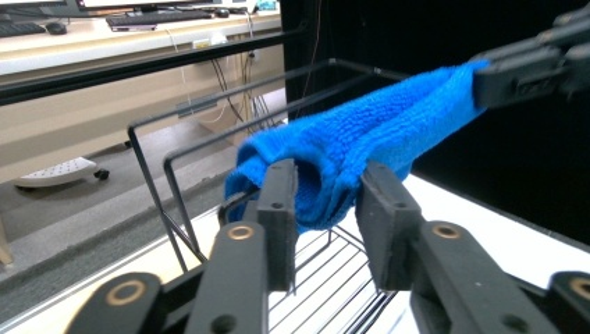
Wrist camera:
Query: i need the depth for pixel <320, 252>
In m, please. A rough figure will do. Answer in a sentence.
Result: The camera is separated from pixel <320, 252> by 0.43 metres.
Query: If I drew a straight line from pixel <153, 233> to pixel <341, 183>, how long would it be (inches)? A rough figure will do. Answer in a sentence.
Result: distance from pixel <153, 233> to pixel <341, 183> is roughly 54 inches
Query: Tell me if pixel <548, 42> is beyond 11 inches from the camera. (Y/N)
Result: N
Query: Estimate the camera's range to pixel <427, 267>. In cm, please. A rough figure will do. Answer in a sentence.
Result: The camera sees pixel <427, 267> at a depth of 6 centimetres.
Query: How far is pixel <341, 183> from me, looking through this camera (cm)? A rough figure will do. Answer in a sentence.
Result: The z-distance from the camera to pixel <341, 183> is 10 centimetres.
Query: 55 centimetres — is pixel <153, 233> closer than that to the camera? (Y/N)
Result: N
